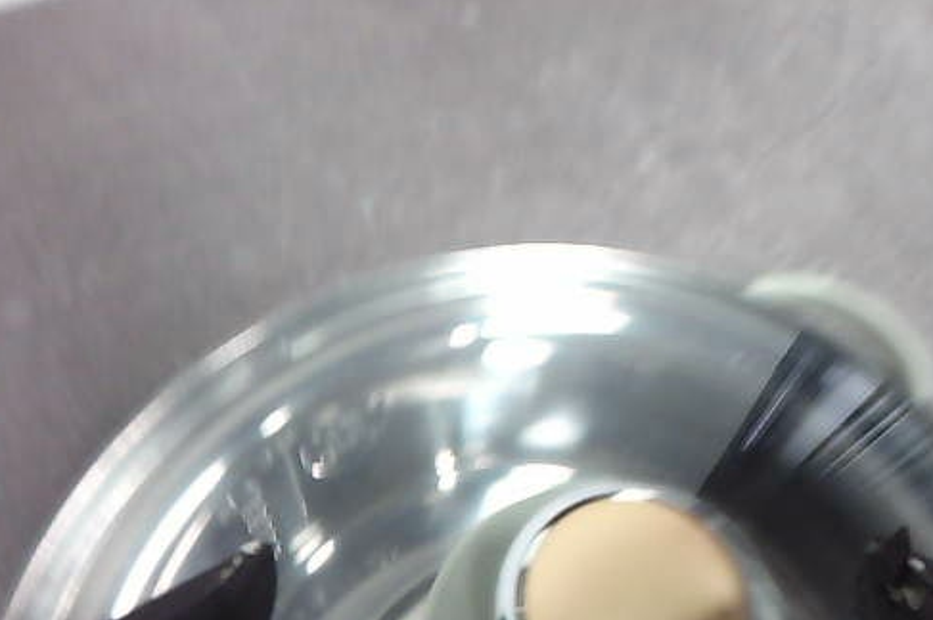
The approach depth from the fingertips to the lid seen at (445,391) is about 12 centimeters.
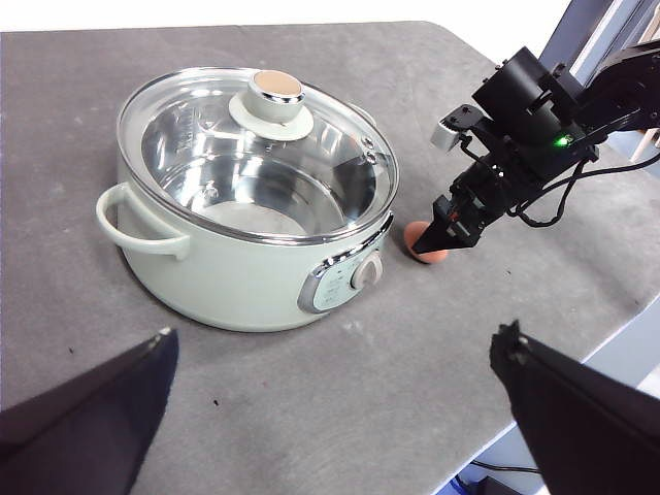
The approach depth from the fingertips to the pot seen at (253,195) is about 41 centimeters.
